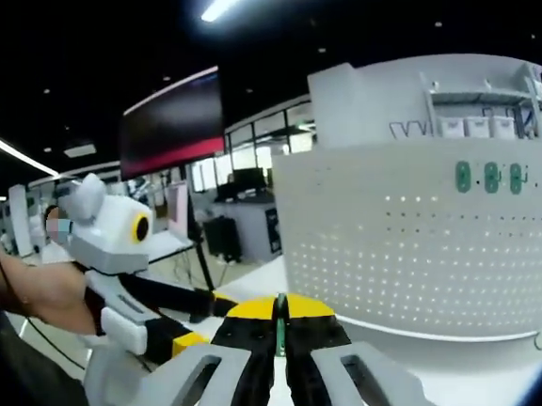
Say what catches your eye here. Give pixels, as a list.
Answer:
- green strip [279,322]

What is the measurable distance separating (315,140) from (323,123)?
288mm

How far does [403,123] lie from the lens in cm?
205.0

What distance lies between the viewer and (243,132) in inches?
192.48

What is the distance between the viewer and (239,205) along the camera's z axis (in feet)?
8.98

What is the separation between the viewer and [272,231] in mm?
2634

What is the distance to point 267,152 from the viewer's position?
449.2 cm

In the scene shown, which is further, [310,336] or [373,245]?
[373,245]

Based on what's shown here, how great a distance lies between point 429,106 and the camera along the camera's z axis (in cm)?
136.4

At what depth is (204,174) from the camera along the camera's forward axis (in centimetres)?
511.8

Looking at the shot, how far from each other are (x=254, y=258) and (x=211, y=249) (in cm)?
67.0

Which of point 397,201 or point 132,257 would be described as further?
point 397,201

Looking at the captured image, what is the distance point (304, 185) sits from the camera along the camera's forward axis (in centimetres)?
38.6

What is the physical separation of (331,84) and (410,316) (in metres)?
3.05

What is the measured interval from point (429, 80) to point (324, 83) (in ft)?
5.21

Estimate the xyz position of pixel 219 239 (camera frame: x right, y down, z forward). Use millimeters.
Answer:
(-710, 499, 2665)

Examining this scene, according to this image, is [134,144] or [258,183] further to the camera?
[258,183]

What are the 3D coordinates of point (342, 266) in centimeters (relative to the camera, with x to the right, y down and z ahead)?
(13.9, 12.6, 36.1)
